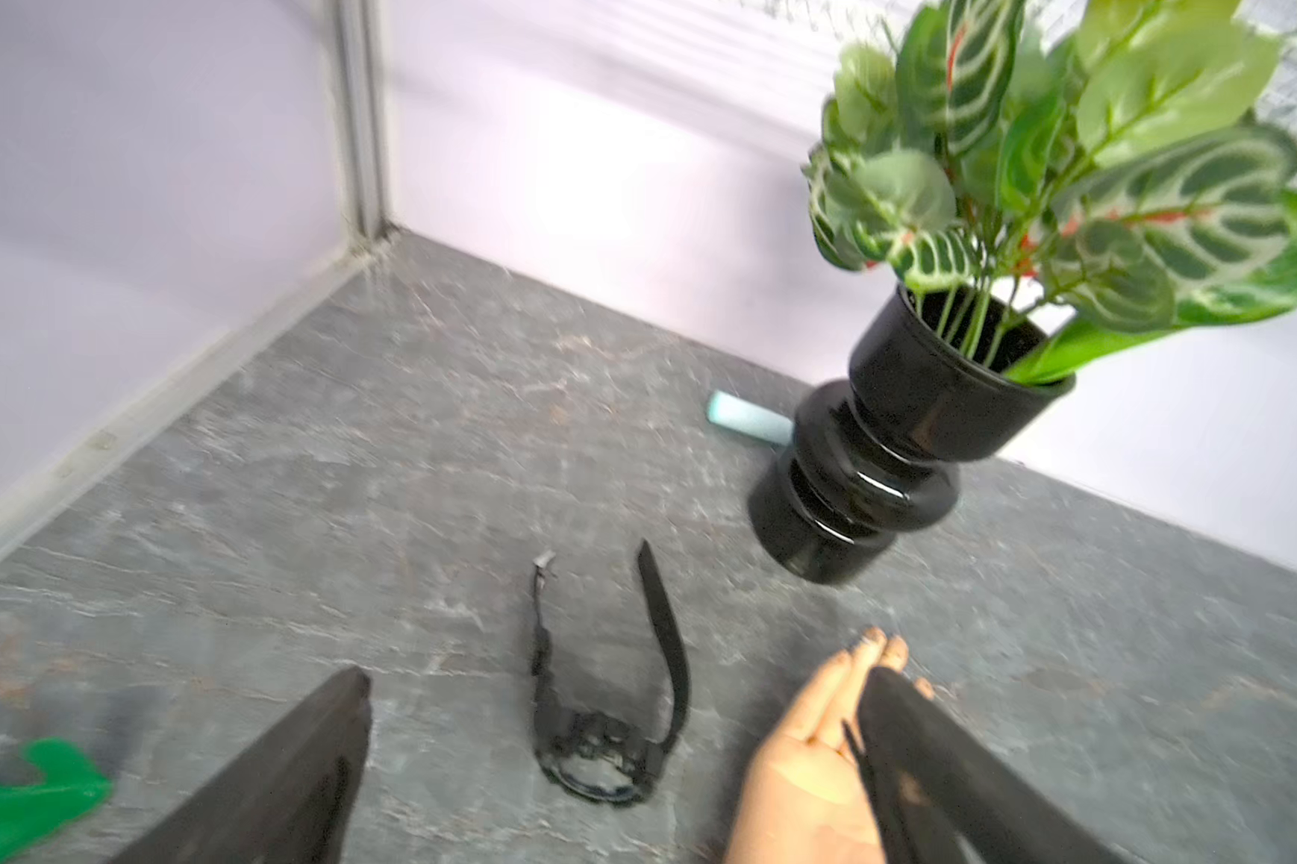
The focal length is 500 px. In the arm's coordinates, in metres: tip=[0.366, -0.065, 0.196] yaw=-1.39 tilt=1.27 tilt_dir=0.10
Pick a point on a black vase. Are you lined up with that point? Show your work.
Black vase: pixel (863, 480)
Going straight down, the gripper lands at: (497, 846)
Gap right in the picture ≈ 0.175 m
Gap up in the picture ≈ 0.148 m
Picture right, in the arm's axes = (cos(yaw), sin(yaw)) = (cos(-1.39), sin(-1.39)) = (0.180, -0.984)
Picture up, in the arm's axes = (-sin(yaw), cos(yaw)) = (0.984, 0.180)
Move = gap right × picture right + gap up × picture up = 0.175 × (0.180, -0.984) + 0.148 × (0.984, 0.180) = (0.177, -0.146) m
Goal = tip + move = (0.366, -0.065) + (0.177, -0.146) = (0.543, -0.211) m
Distance to move = √(0.177² + (-0.146)²) = 0.229 m
Lined up (within 0.02 m)? 0.229 ≥ 0.02, so no
